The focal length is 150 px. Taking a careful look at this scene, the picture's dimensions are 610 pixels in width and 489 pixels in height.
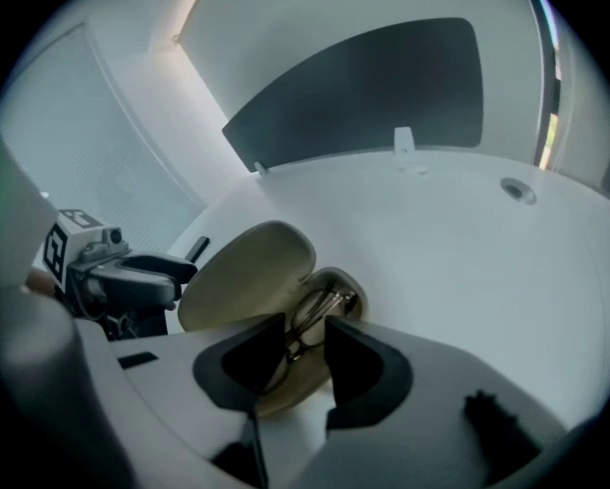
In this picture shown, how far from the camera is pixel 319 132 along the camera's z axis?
1.081 feet

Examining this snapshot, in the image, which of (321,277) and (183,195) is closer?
(321,277)

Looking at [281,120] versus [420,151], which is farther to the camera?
[281,120]

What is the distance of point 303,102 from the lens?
0.277 meters

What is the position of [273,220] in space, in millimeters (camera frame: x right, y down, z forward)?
(-68, -51, 313)

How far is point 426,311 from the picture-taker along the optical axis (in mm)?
104

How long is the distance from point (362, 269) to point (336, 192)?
0.171 metres

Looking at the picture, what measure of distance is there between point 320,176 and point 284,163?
22.6 centimetres

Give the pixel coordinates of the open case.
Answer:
[247, 274]

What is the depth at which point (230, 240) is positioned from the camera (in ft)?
1.126

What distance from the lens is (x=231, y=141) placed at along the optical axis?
52.5 cm

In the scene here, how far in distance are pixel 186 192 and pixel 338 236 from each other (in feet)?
2.845

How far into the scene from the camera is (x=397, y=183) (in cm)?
21.5

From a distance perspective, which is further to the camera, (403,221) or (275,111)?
(275,111)

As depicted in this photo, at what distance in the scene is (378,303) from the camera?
0.425 feet

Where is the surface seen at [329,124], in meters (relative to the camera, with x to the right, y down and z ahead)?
(0.059, -0.288, 0.298)

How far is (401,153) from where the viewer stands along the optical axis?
0.841 ft

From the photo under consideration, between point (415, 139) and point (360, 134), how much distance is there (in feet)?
0.395
